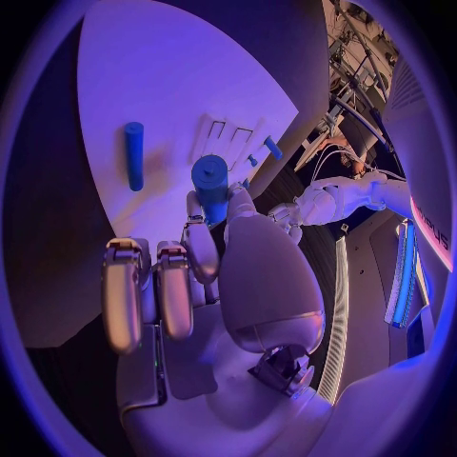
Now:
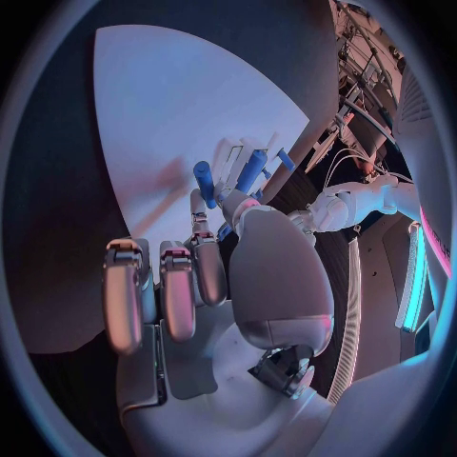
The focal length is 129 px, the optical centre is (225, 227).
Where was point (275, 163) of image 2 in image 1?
[263, 152]
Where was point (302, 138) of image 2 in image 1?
[291, 130]
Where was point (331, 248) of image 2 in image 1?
[318, 246]
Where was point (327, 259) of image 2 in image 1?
[314, 256]
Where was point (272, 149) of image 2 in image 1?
[259, 135]
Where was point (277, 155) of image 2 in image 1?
[264, 143]
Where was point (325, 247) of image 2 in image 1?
[311, 243]
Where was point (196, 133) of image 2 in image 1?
[176, 104]
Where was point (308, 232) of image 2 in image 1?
[295, 226]
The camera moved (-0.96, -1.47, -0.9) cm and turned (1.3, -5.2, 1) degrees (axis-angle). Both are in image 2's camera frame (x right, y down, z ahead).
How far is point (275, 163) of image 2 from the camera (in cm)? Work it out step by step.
Match in image 1: (263, 152)
Lens distortion: too large to triangulate
Estimated depth ≈ 28.7 cm
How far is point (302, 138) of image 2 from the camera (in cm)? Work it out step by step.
Match in image 1: (291, 130)
Lens distortion: too large to triangulate
Estimated depth ≈ 31.5 cm
